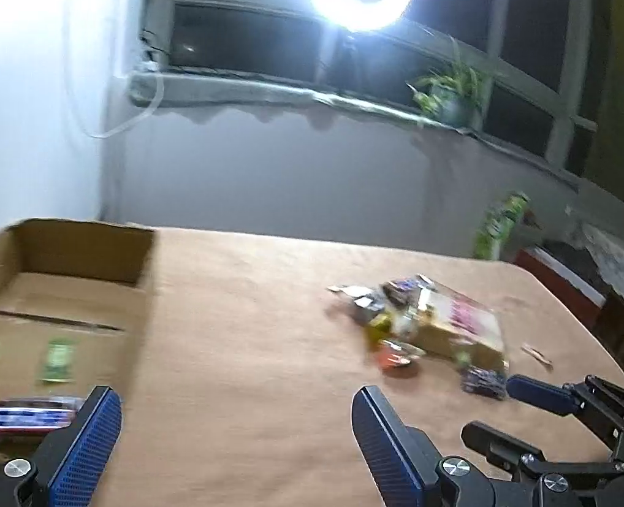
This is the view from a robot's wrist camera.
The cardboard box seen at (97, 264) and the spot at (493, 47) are 2142 mm apart.
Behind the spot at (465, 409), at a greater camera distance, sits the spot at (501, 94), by 1495 mm.
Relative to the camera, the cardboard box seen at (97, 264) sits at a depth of 334 mm.
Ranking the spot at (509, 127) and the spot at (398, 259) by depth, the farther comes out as the spot at (509, 127).
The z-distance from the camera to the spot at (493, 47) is 1660 mm.
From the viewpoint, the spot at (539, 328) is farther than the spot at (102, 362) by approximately 231 mm.
